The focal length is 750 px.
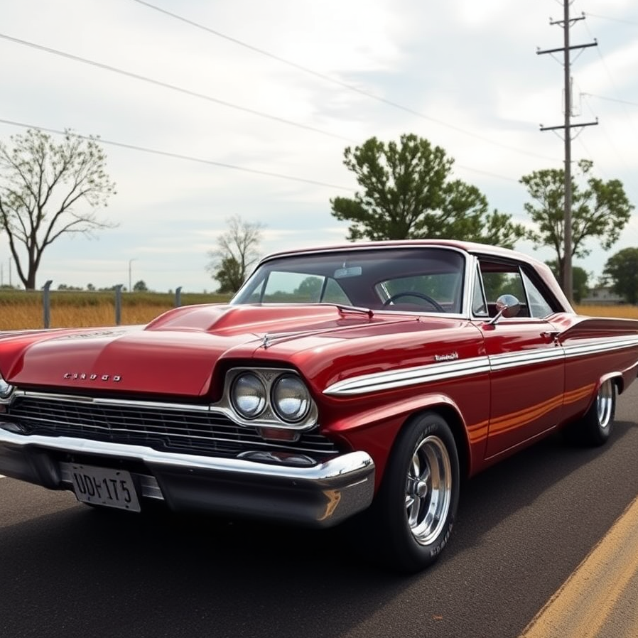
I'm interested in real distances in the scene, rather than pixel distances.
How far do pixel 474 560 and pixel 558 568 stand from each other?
35 cm

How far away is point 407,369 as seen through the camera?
3.04 m

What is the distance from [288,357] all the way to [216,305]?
1473 millimetres

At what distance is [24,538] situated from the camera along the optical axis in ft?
11.6

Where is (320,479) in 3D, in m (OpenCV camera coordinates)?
(0.00, 0.54, 2.50)

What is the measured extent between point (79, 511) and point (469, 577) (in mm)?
2096

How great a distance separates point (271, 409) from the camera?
2657mm

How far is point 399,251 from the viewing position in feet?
13.9

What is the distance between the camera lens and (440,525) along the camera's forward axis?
10.8 ft

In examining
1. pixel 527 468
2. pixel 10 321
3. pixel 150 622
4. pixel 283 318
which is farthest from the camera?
pixel 10 321

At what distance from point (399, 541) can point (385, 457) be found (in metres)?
0.35

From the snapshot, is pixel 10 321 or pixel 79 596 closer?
pixel 79 596

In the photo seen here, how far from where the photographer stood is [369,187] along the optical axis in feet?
147

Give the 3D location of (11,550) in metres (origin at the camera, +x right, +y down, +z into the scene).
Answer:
(-1.39, 1.05, 3.38)

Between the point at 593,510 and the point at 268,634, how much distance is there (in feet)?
7.13

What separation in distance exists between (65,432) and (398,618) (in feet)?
5.00

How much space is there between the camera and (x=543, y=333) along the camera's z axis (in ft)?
14.7

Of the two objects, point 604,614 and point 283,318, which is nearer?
point 604,614

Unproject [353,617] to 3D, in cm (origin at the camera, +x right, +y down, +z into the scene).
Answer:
(12, 107, 269)

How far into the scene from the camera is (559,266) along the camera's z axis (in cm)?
5664

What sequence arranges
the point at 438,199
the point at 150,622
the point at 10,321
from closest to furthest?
1. the point at 150,622
2. the point at 10,321
3. the point at 438,199

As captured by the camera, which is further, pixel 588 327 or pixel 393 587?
pixel 588 327

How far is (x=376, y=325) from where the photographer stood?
10.8ft
